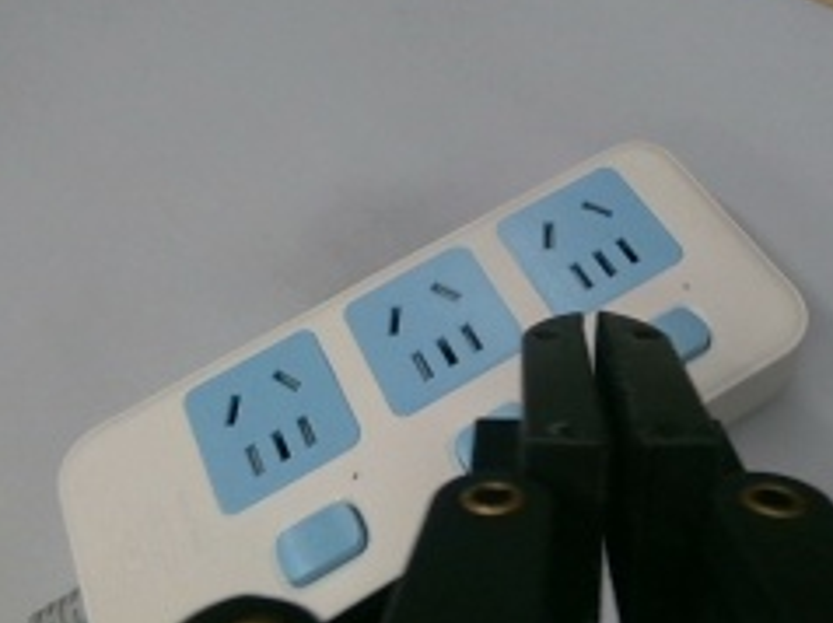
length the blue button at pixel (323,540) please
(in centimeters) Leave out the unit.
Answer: 1.7
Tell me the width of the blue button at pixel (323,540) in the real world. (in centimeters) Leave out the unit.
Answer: 1.2
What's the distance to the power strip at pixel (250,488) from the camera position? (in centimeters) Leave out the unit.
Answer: 16.3
